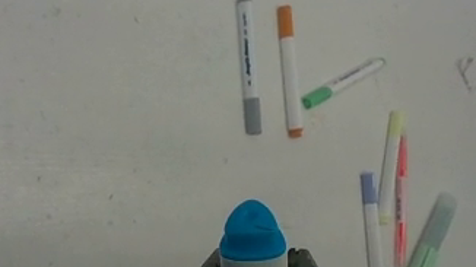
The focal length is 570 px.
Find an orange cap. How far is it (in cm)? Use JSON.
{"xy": [286, 29], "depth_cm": 52.8}
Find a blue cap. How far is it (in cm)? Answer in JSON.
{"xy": [254, 237], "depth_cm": 11.7}
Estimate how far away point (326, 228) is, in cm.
52.8
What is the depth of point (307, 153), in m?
0.527
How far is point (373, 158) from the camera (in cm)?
58.2
